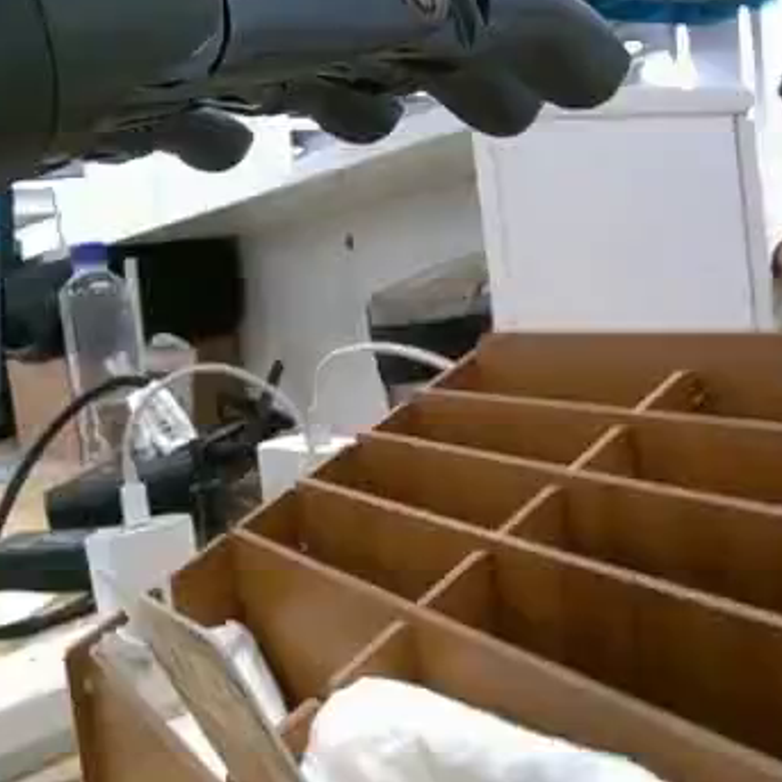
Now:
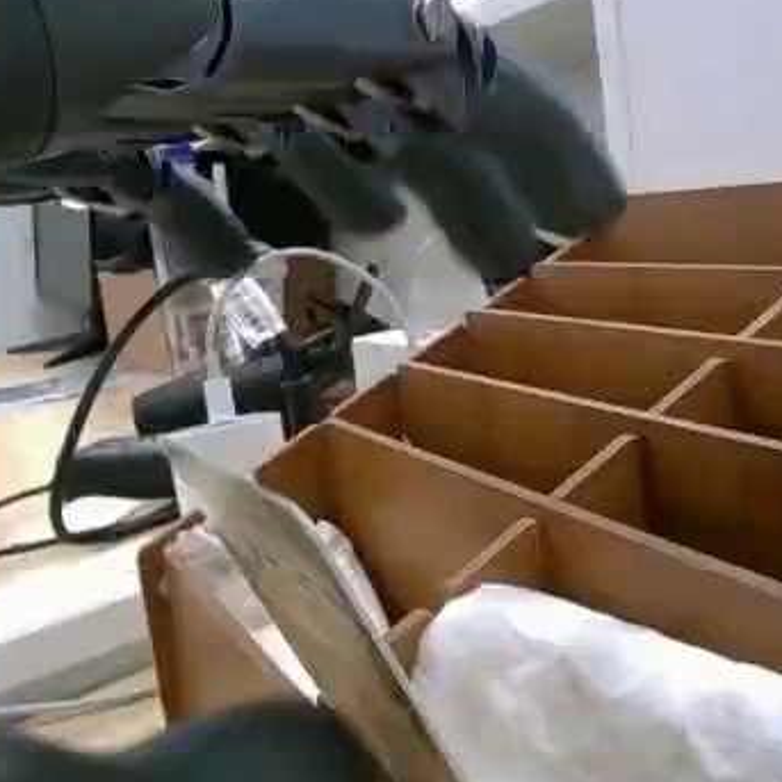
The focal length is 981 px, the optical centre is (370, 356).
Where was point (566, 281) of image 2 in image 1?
[439, 408]
